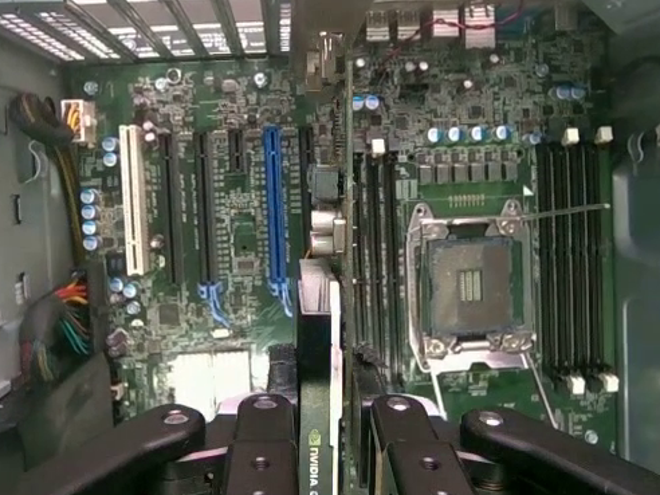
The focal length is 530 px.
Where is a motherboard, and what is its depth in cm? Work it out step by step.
Position in the image: (467, 153)
Edges: (88, 254), (611, 227)
Apparent size = √((611 − 88)² + (254 − 227)²) = 524 px
Real size ≈ 31.7 cm
Depth = focal length × real size ÷ apparent size = 530 × 31.7 ÷ 524 = 32.1 cm
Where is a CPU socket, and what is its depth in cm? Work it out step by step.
Position in the image: (467, 263)
Edges: (465, 218), (472, 365)
Apparent size = √((472 − 465)² + (365 − 218)²) = 147 px
Real size ≈ 8.8 cm
Depth = focal length × real size ÷ apparent size = 530 × 8.8 ÷ 147 = 31.7 cm
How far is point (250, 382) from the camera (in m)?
0.317
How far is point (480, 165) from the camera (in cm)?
31.3
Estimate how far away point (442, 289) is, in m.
0.319
